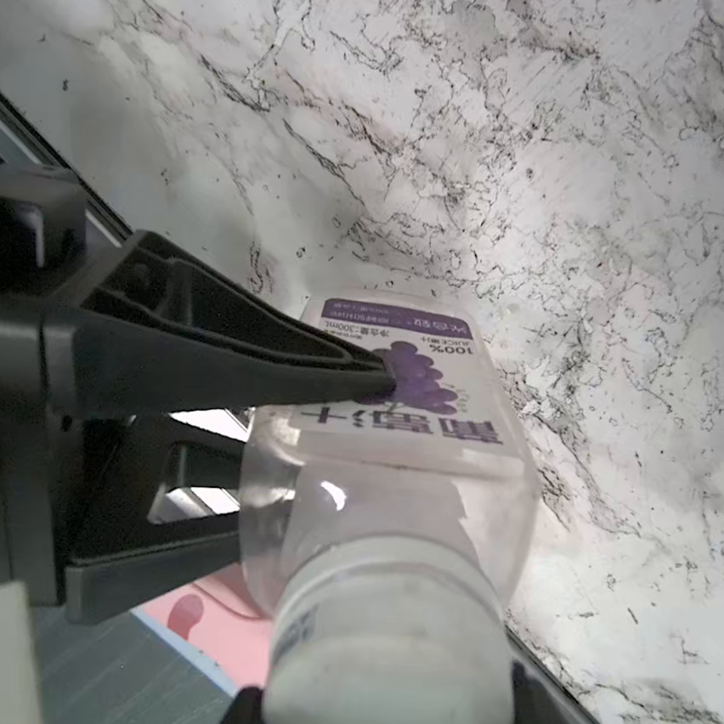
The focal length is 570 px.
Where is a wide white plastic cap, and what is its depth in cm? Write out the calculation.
Position in the image: (392, 689)
Opposite edges: (268, 678), (510, 678)
Size in pixels = 510 - 268 = 242 px
Physical size ~ 3.5 cm
Depth = focal length * physical size / size in pixels = 570 * 3.5 / 242 = 8.2 cm
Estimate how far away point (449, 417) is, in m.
0.148
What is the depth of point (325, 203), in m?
0.260
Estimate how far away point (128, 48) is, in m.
0.238
